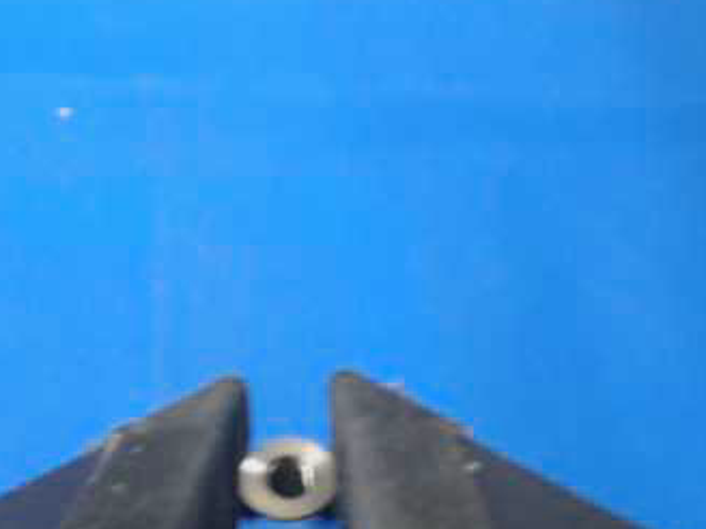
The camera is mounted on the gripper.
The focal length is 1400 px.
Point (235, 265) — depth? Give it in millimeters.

274 mm

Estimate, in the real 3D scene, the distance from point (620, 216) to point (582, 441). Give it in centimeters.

5.5 cm

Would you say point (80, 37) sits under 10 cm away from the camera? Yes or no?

No

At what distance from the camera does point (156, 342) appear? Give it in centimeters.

26.2 cm

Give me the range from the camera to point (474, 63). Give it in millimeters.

313 mm

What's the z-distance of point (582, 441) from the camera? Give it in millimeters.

264 mm

